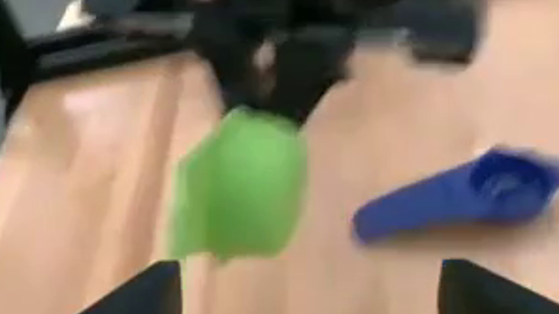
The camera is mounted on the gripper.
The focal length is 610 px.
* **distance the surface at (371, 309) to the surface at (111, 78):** 38.9 centimeters
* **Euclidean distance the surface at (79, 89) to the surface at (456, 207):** 41.1 centimeters
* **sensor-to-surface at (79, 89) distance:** 62.1 centimeters
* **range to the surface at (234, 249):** 24.1 centimeters
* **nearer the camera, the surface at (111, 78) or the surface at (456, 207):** the surface at (456, 207)
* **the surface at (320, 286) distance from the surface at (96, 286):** 15.8 centimeters
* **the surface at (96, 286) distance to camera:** 41.6 centimeters
